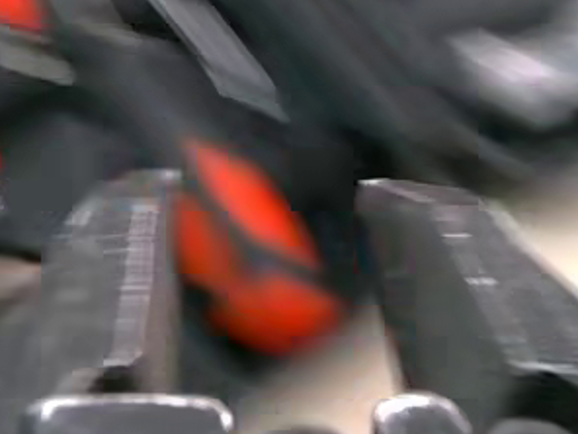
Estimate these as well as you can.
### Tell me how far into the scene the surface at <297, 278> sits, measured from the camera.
17.7 centimetres

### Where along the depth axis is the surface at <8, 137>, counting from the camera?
18.9 centimetres

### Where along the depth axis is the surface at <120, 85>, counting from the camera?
19.0 centimetres

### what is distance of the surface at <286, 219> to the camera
18.3 centimetres

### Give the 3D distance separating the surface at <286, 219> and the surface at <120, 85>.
5.4 centimetres

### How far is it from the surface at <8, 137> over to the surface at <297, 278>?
8.0 centimetres

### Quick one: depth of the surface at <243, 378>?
17.5 centimetres

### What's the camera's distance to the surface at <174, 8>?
19.9 centimetres

